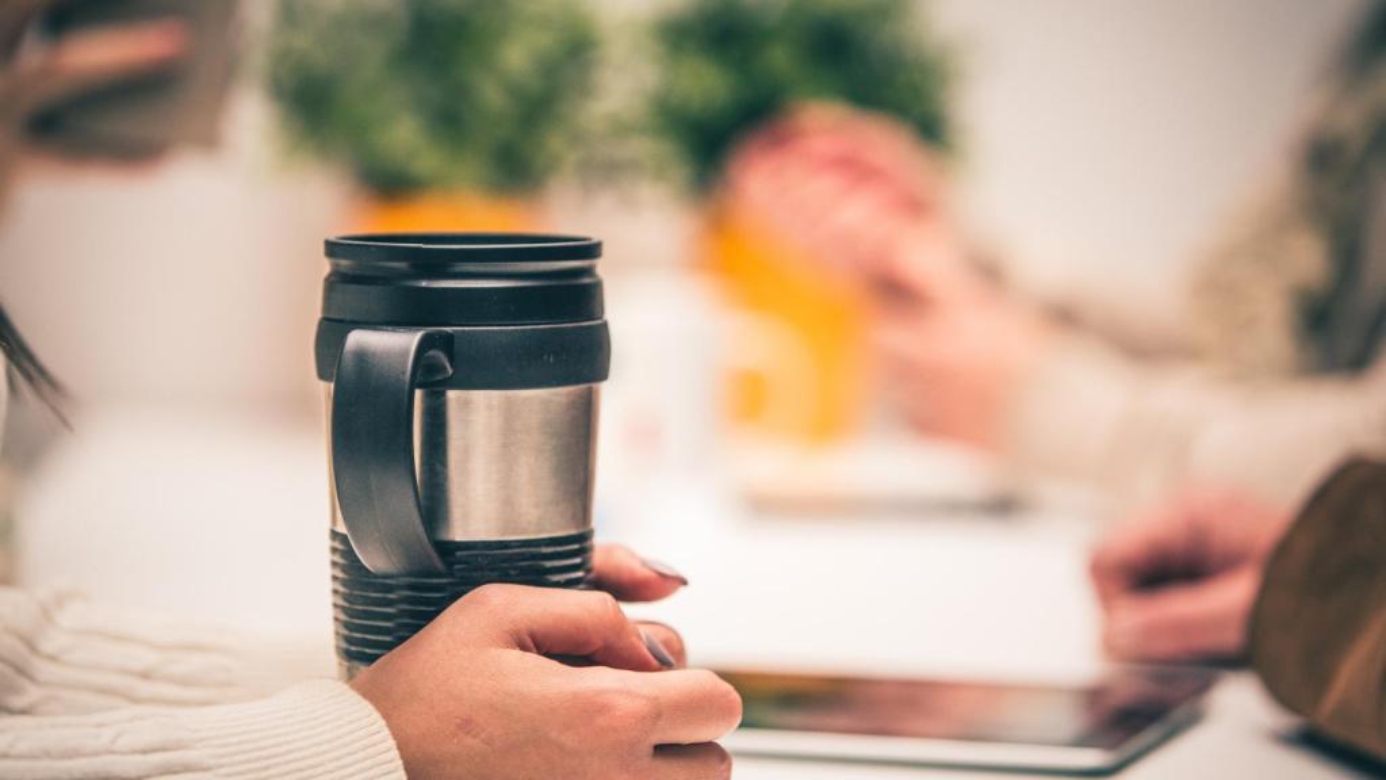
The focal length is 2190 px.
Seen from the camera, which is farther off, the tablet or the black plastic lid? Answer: the tablet
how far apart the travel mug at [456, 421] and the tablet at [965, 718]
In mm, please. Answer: about 293 millimetres
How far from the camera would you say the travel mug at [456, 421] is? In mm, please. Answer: about 672 millimetres
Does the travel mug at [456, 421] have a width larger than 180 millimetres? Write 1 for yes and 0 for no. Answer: 0
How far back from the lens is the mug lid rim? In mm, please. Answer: about 698 millimetres
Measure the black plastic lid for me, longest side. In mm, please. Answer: about 86 millimetres
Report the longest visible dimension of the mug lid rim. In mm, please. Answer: about 86 millimetres
